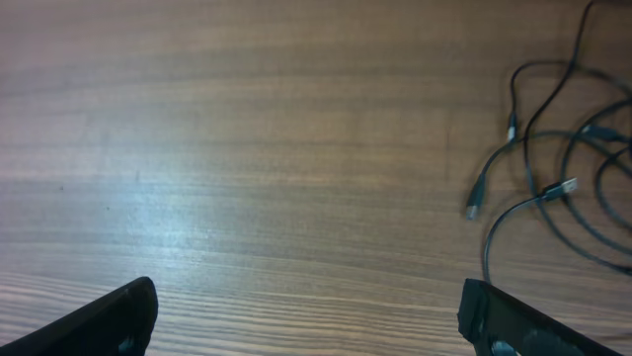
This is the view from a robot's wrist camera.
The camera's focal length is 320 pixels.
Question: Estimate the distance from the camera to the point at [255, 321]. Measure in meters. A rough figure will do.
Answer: 0.32 m

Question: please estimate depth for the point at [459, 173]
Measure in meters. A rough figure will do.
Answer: 0.35 m

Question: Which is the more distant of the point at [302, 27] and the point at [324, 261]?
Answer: The point at [302, 27]

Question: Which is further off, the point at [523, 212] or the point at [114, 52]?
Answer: The point at [114, 52]

